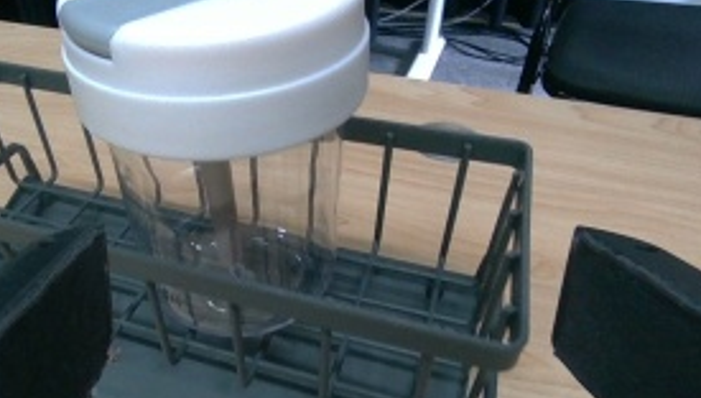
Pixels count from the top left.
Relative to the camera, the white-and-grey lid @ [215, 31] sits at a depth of 117 mm.
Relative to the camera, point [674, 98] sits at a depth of 831 mm.
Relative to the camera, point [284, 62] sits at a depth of 123 mm.
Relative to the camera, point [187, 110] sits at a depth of 121 mm.
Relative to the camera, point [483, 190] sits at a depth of 346 mm.
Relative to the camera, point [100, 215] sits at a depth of 253 mm.
